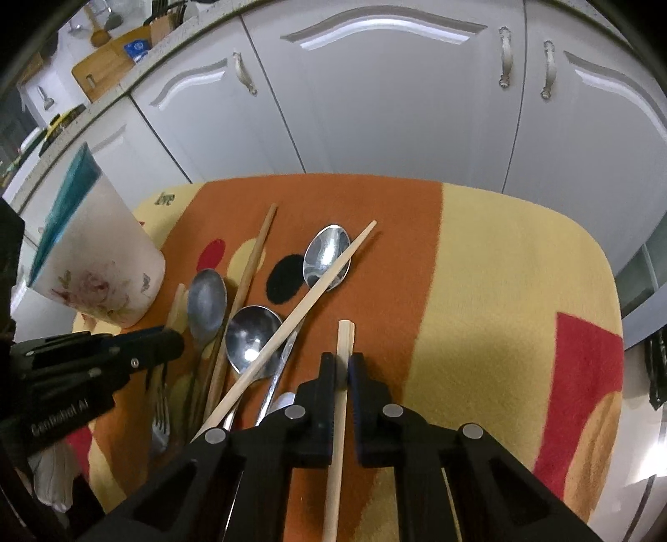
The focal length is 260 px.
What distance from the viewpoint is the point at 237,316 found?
13.9cm

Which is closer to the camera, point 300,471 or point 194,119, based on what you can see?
point 300,471

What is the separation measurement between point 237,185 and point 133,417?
0.241m

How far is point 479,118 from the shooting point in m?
0.297

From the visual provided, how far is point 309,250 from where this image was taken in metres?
0.156

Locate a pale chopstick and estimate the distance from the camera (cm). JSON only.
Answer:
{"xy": [345, 338], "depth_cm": 13.4}

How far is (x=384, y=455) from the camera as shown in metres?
0.066

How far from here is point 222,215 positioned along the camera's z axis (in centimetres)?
21.7

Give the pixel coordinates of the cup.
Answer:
(100, 271)

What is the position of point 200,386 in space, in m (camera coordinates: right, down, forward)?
(-0.087, 0.058, 0.143)

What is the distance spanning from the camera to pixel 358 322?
14.0 centimetres

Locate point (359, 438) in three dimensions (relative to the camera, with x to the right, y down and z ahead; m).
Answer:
(0.007, 0.045, 0.072)

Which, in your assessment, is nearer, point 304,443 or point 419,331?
point 304,443

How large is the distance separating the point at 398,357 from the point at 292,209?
0.139 m

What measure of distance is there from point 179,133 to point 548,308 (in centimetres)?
82.7

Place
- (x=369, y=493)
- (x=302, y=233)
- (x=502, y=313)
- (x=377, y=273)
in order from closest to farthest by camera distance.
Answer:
1. (x=369, y=493)
2. (x=502, y=313)
3. (x=377, y=273)
4. (x=302, y=233)

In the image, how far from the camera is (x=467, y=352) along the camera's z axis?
118 millimetres

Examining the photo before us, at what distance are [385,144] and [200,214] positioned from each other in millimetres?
368

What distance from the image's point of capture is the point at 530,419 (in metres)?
0.092
